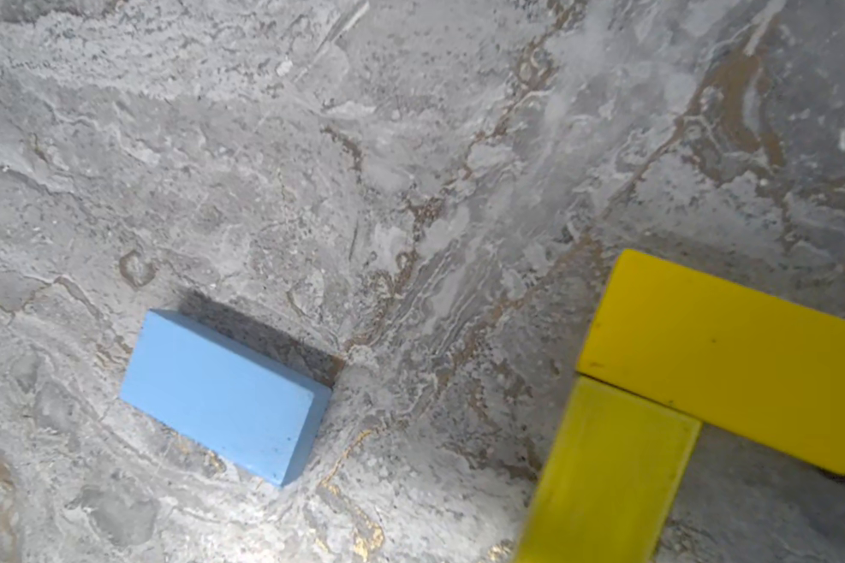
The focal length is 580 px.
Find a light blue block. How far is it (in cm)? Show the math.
Pixel: (217, 391)
Opposite edges: (133, 351), (313, 441)
Size in the image = √((313 − 133)² + (441 − 351)²) = 201 px
Real size ≈ 6.2 cm
Depth = focal length × real size ÷ size in the image = 580 × 6.2 ÷ 201 = 17.9 cm
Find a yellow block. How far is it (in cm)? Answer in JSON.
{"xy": [623, 445], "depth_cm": 14.0}
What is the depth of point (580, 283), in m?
0.16
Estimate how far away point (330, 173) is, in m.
0.18
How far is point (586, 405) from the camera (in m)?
0.14
